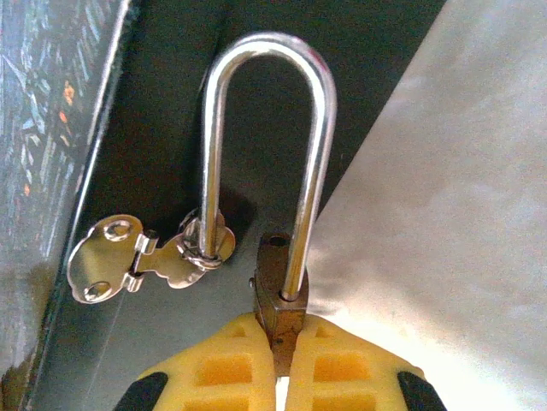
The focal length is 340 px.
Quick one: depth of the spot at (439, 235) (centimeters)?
10.0cm.
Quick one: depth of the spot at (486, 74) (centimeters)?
9.2cm.
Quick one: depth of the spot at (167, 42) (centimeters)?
6.3cm.
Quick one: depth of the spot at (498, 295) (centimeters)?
9.0cm.
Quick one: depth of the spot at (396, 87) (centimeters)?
10.7cm.
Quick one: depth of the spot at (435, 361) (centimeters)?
10.0cm.
